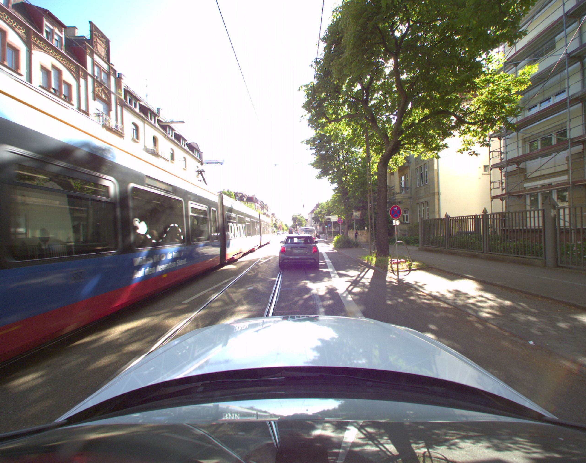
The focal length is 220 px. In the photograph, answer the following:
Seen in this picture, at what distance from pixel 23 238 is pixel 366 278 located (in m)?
7.65

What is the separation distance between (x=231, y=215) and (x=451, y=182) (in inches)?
876

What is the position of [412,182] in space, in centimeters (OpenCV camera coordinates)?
(1429, -577, 2637)

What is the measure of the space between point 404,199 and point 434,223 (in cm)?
1452

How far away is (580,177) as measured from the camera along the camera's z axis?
1079 cm

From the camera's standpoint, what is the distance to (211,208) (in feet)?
27.1

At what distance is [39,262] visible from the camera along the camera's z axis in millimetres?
2620

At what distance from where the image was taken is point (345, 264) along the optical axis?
10506 millimetres

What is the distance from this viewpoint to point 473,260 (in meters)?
9.18

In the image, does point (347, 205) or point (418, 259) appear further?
point (347, 205)

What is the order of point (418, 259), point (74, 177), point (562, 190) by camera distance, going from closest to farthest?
point (74, 177) < point (418, 259) < point (562, 190)

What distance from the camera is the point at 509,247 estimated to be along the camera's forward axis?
8868mm

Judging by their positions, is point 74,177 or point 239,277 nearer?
point 74,177

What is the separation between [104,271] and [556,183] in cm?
2165

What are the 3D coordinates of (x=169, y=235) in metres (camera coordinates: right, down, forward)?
(-3.05, 0.10, 5.59)

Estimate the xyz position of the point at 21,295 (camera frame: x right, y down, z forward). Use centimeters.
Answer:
(-291, 68, 246)

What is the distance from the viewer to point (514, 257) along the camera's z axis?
8374 millimetres

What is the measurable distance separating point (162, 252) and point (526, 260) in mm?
11734

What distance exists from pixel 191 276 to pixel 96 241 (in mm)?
3818

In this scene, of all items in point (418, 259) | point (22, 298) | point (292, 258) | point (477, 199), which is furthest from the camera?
point (477, 199)

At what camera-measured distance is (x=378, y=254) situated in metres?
11.1

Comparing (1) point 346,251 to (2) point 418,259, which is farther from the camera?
(1) point 346,251

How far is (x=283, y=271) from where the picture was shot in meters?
8.79
